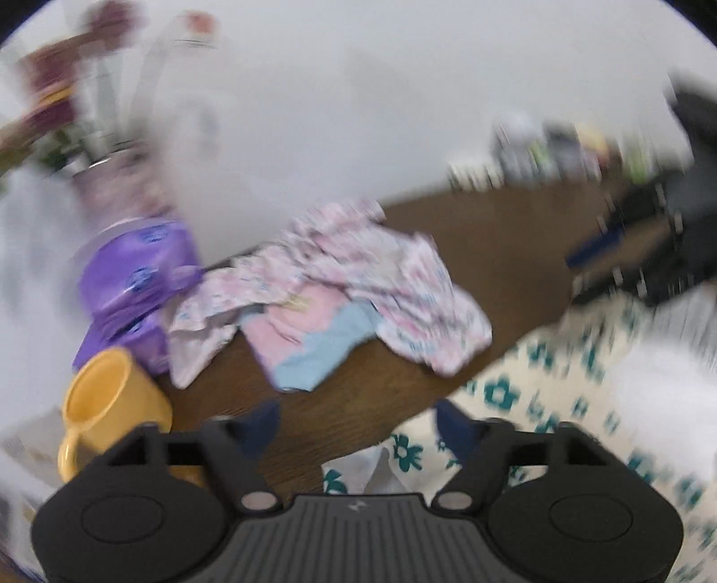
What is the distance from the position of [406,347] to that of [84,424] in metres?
0.298

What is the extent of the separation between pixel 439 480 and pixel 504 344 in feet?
0.477

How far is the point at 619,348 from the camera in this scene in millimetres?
243

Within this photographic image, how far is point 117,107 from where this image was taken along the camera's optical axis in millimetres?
312

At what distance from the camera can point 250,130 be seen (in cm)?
42.3

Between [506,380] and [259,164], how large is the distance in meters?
0.454

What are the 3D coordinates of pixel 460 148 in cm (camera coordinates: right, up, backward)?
(19.7, 33.8, -55.6)

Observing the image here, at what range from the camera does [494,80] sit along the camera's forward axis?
18.82 inches

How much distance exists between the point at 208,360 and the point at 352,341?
15.7 centimetres

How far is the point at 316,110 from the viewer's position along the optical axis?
0.438m

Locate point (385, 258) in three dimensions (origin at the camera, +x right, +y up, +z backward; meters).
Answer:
(0.030, 0.072, -0.360)

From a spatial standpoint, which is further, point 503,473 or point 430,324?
point 430,324

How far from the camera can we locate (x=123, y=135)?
343 millimetres

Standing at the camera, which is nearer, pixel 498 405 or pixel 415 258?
pixel 498 405

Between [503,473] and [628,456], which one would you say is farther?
[628,456]

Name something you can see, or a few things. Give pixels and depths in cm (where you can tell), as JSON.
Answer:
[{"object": "yellow ceramic mug", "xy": [107, 403]}, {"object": "crumpled pink floral clothes", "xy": [358, 268], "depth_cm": 34.9}]

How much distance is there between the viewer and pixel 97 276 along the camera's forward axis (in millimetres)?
252

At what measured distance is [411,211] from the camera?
0.516 metres
